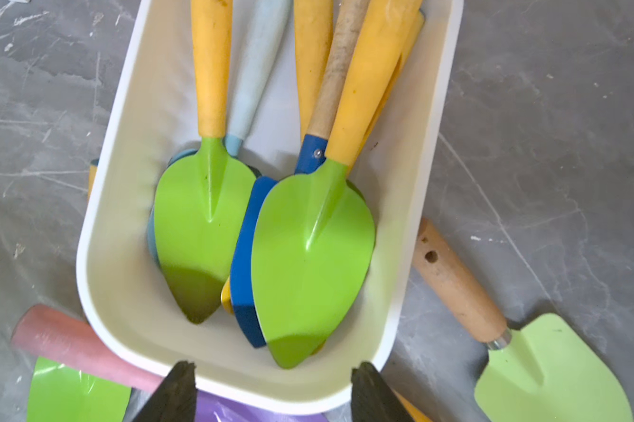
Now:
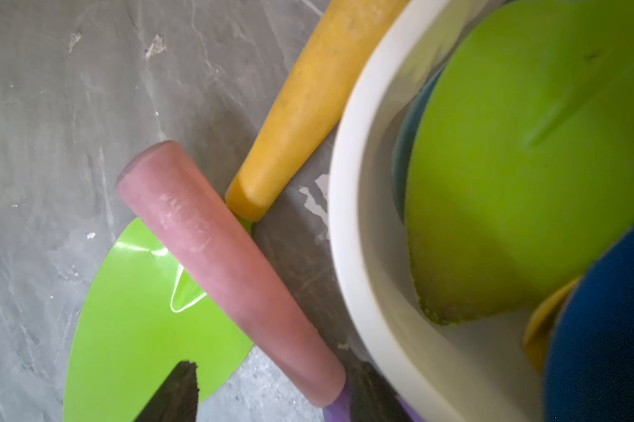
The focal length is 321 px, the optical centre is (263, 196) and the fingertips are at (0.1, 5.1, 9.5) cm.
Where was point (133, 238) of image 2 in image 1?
[43, 365]
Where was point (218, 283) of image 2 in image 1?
[84, 363]
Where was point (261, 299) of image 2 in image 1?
[110, 360]
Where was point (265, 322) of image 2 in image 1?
[118, 369]
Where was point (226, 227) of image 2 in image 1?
[78, 333]
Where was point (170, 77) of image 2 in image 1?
[33, 262]
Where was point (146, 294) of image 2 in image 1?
[64, 393]
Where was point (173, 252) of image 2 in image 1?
[58, 360]
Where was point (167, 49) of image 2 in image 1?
[26, 248]
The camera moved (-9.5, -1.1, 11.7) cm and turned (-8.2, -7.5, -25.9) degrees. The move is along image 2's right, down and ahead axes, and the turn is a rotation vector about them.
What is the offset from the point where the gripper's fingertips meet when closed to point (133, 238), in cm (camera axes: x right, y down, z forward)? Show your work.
In image 1: (43, 365)
Lens distortion: small, but non-square pixels can throw off triangulation
Depth by eye ≈ 14.6 cm
Right of the camera = (x - centre x) × depth / focal length = (133 - 263) × 14.6 / 321 = -5.9 cm
Down from the camera = (y - centre y) × depth / focal length = (238 - 196) × 14.6 / 321 = 1.9 cm
Offset = (right, down, depth) - fingertips = (-5.9, 1.9, 14.6) - (0.1, 5.1, 9.5) = (-6.0, -3.2, 5.1) cm
Between the fingers? no
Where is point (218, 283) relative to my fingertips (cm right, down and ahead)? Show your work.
In image 1: (84, 363)
Lens distortion: small
Corrected for the turn = (84, 363) rotated by (8.2, 7.5, 25.9) degrees = (102, 227)
Parallax in x = 102 - 218 = -116 px
Pixels from centre = 102 - 263 = -161 px
Depth = (focal length × move right - pixels from centre × move ahead) / parallax = (321 × (-9.5) - (-161) × 11.7) / (-116) = (-3049.5 - (-1883.7)) / (-116) = -1165.8 / (-116) = 10.0 cm
Right of the camera = (x - centre x) × depth / focal length = (218 - 263) × 10.0 / 321 = -1.4 cm
Down from the camera = (y - centre y) × depth / focal length = (283 - 196) × 10.0 / 321 = 2.7 cm
Offset = (right, down, depth) - fingertips = (-1.4, 2.7, 10.0) - (0.1, 5.1, 9.5) = (-1.5, -2.4, 0.5) cm
Between the fingers? no
